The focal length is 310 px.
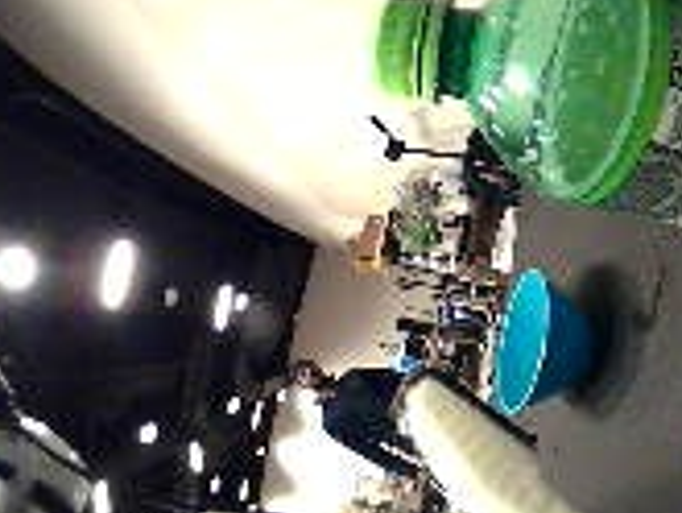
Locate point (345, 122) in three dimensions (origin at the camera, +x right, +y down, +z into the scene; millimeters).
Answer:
(4, -617, 1368)

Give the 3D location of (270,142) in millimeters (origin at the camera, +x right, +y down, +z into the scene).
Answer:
(-464, -703, 1906)

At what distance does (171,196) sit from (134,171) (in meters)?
0.594

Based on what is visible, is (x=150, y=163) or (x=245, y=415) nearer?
(x=150, y=163)

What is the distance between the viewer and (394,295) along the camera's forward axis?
592.3 cm

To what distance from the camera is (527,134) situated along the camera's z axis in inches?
2.29

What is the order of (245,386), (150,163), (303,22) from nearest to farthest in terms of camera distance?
1. (303,22)
2. (150,163)
3. (245,386)

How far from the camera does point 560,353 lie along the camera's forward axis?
9.97 inches

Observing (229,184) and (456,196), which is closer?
(456,196)

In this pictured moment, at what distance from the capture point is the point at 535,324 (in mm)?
380

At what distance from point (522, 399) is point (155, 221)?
161.91 inches

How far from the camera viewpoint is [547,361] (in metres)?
0.251

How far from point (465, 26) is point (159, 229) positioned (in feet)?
13.952

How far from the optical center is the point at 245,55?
1.066m

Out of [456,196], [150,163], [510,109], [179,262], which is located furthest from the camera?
[179,262]

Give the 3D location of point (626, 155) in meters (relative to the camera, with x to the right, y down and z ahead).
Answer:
(0.055, -0.018, 0.042)

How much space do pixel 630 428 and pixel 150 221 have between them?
165.70 inches

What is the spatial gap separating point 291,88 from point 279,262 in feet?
16.053

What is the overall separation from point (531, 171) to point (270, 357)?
669.9 cm

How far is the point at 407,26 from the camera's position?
0.200ft

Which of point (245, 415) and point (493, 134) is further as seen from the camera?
point (245, 415)

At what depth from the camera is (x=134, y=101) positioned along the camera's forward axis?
188.9cm

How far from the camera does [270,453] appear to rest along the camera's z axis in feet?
21.334
